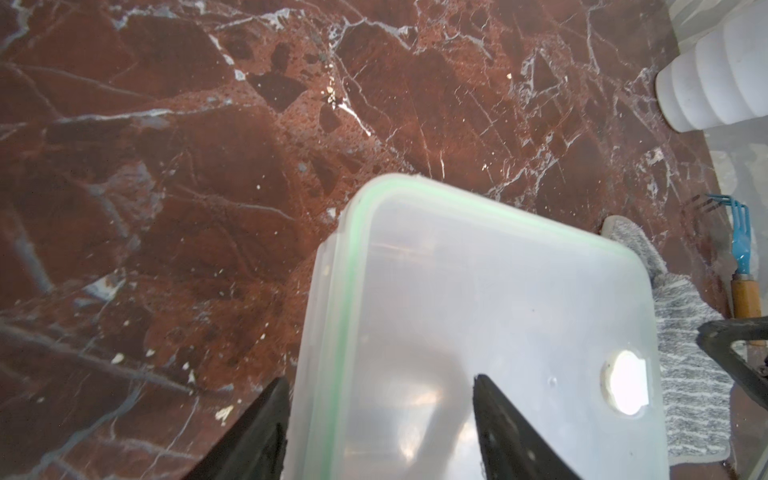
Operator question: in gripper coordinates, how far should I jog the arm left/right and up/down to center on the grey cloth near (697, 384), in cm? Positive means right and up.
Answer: [+33.2, -16.6]
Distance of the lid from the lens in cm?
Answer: 10.4
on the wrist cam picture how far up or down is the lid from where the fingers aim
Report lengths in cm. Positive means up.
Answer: +2.5
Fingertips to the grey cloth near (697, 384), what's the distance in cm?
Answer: 39.1
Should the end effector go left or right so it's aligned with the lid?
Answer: right
